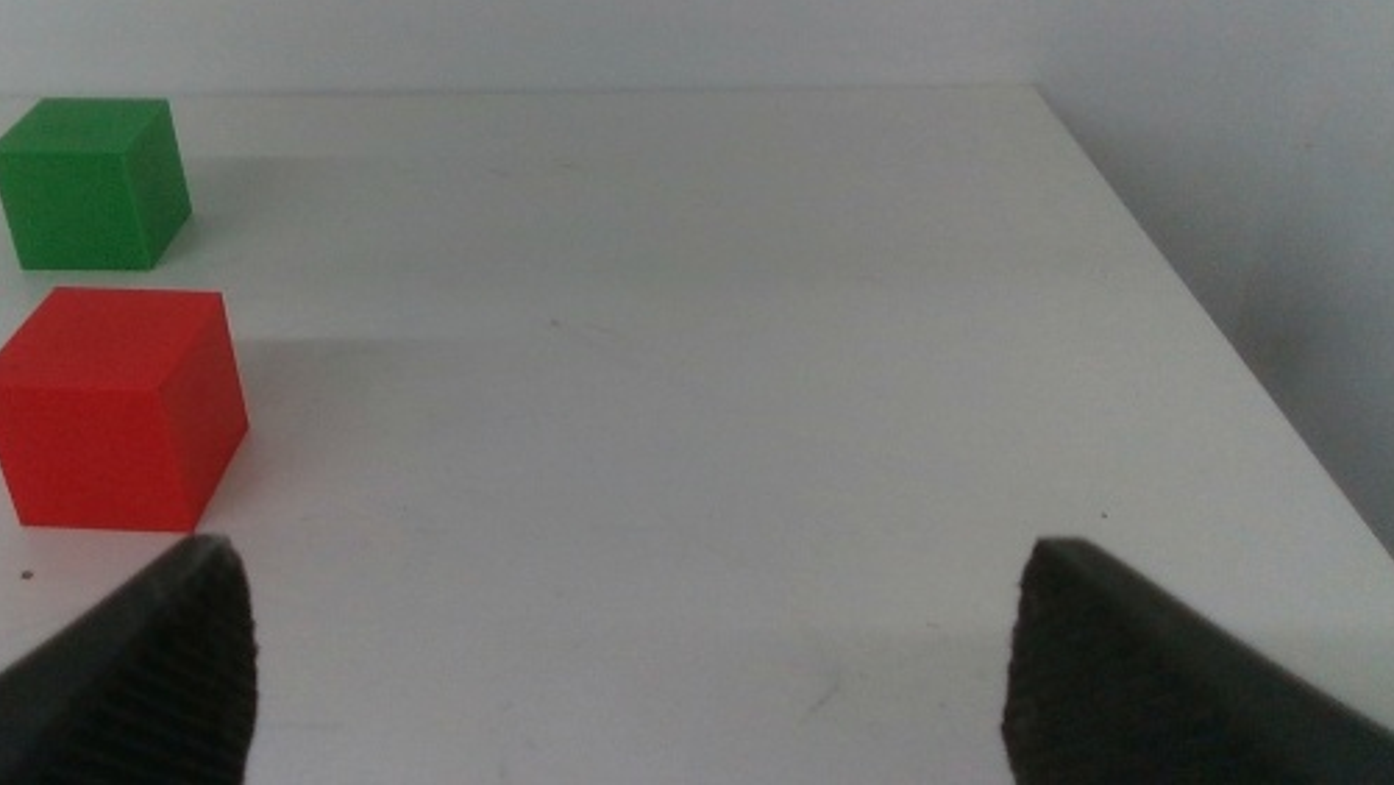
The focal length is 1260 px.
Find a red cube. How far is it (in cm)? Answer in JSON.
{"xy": [109, 385], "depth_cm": 34.4}
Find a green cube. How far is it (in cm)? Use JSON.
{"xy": [90, 182], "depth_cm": 47.6}
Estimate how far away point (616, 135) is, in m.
0.598
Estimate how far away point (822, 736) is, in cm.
30.3
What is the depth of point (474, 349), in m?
0.445
